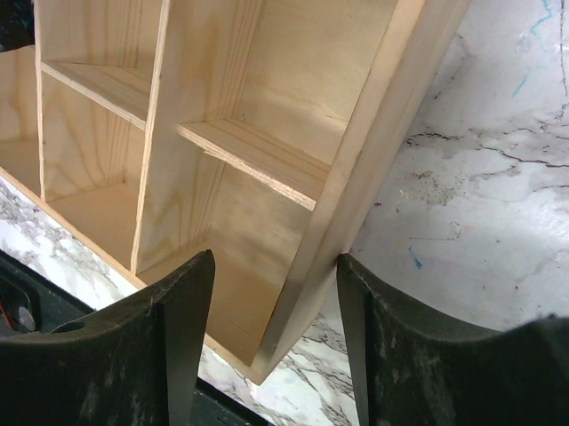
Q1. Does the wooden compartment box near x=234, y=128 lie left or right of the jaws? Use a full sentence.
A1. Relative to my fingers, the wooden compartment box near x=234, y=128 is on my left.

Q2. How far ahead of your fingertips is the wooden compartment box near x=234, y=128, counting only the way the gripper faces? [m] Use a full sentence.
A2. The wooden compartment box near x=234, y=128 lies ahead of the gripper tips, along the gripper axis, by 0.05 metres.

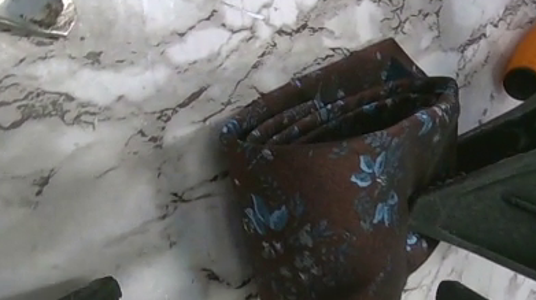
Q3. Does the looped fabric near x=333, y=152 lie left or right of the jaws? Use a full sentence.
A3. Relative to my fingers, the looped fabric near x=333, y=152 is on my right.

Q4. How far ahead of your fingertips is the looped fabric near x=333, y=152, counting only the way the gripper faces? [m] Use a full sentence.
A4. The looped fabric near x=333, y=152 lies ahead of the gripper tips, along the gripper axis, by 0.03 metres.

